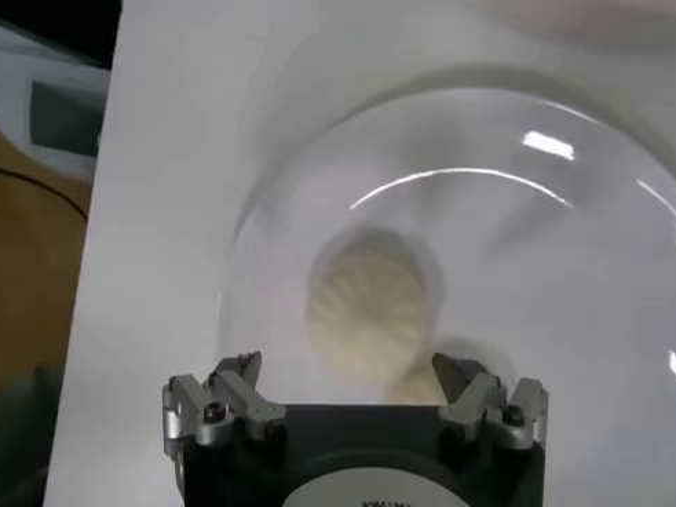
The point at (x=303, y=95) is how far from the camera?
0.304 m
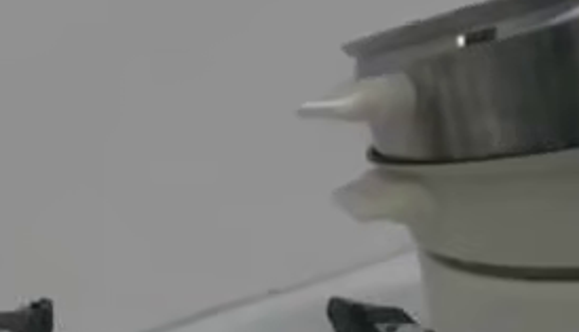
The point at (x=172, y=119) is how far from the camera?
0.695 m
